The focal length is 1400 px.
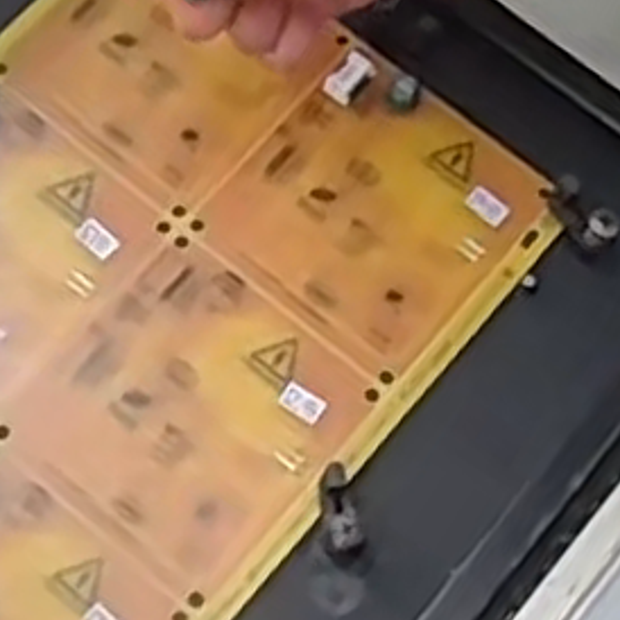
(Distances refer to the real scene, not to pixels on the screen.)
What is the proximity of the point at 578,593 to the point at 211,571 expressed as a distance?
3.33 inches

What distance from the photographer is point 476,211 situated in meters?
0.359

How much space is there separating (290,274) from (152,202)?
4.0 centimetres

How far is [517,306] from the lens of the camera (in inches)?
13.84

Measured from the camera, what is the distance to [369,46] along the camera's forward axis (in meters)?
0.370

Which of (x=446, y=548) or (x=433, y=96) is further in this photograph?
(x=433, y=96)

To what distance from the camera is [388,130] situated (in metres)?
0.364

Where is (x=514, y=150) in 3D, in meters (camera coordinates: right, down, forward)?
(0.053, -0.041, 0.366)

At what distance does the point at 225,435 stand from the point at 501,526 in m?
0.069

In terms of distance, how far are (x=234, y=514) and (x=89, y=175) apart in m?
0.095

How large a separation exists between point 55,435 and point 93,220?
0.184 ft

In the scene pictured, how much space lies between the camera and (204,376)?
33.8cm

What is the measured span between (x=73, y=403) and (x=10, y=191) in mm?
59

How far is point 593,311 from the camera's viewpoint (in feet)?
1.155

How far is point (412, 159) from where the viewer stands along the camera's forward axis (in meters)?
0.361

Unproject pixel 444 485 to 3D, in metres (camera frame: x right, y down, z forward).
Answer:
(0.032, 0.042, 0.335)

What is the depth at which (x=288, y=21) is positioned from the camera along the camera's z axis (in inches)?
12.98

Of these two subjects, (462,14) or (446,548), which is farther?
(462,14)

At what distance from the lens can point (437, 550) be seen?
329 mm

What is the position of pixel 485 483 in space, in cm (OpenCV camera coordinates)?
(4.2, 4.2, 33.7)

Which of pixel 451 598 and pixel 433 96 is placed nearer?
pixel 451 598
